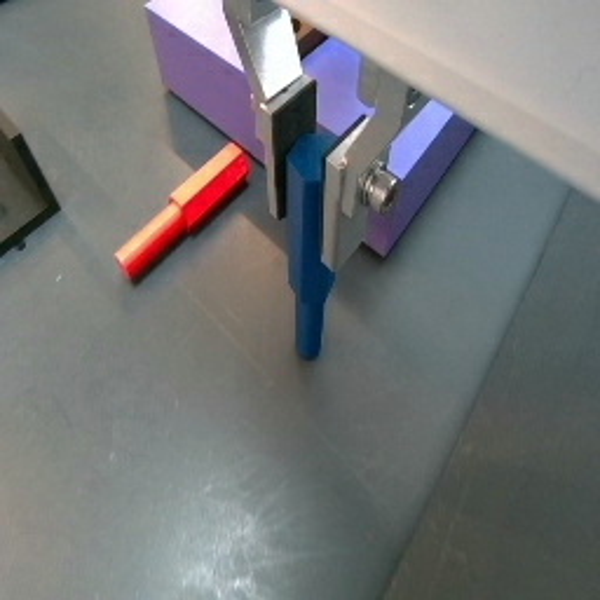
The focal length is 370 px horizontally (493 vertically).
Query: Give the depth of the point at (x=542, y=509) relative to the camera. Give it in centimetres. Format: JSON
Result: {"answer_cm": 13.5}
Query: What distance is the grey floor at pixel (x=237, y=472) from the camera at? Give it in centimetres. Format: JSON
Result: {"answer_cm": 18.2}
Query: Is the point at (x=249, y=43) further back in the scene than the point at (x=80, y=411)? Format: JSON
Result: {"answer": false}
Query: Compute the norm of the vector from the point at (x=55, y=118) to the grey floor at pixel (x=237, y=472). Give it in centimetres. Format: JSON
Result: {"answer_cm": 27.8}
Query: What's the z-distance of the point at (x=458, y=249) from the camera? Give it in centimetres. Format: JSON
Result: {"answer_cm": 24.5}
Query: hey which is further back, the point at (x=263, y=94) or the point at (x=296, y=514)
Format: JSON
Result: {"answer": "point at (x=296, y=514)"}
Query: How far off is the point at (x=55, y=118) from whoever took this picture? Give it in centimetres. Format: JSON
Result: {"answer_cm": 30.5}
